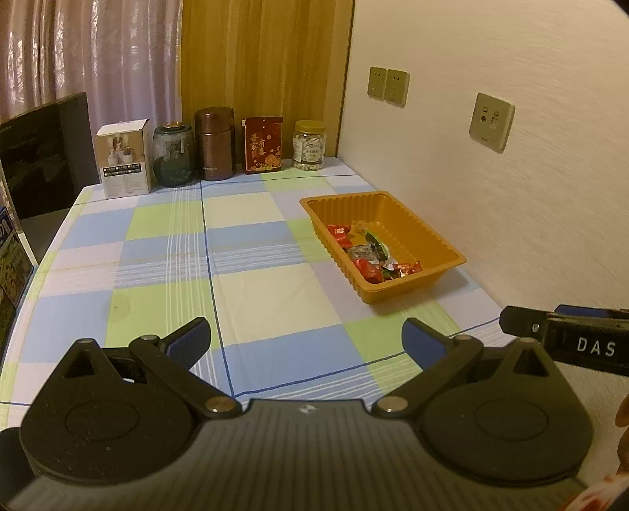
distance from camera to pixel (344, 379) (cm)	33.7
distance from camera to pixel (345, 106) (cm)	86.2
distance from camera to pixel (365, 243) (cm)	57.8
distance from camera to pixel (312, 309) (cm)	43.1
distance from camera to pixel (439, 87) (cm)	49.4
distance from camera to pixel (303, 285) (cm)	47.3
